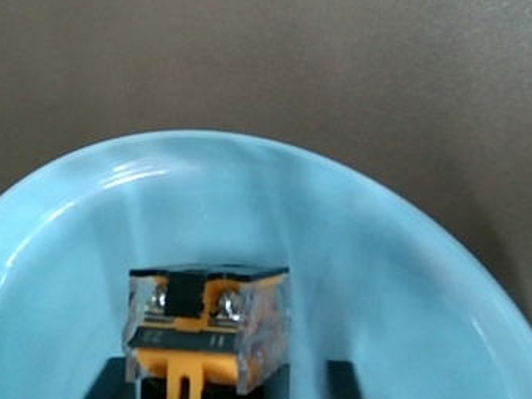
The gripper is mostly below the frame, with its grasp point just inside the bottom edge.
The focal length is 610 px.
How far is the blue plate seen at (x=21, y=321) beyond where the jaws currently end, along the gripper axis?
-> 1.4 centimetres
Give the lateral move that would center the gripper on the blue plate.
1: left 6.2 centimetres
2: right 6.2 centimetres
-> 1
